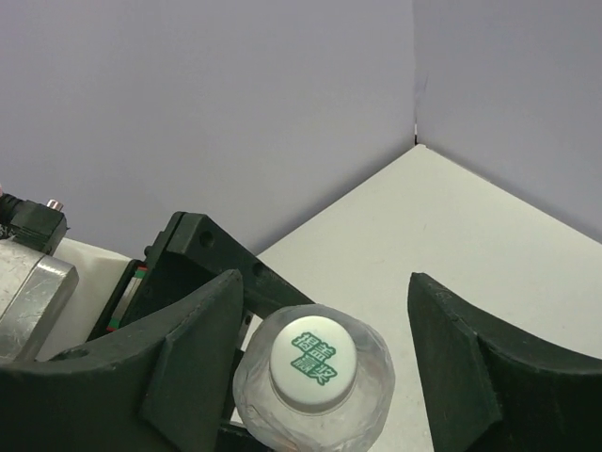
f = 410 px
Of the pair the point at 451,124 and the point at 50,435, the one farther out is the point at 451,124.
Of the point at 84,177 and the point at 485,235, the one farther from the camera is the point at 485,235.
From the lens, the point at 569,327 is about 61.7 centimetres away.
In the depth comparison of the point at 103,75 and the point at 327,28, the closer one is the point at 103,75.
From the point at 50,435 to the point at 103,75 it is 55.5 centimetres.
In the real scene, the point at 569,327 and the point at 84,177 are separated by 75.9 centimetres, point to point.
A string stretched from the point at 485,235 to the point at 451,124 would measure 25.4 centimetres.
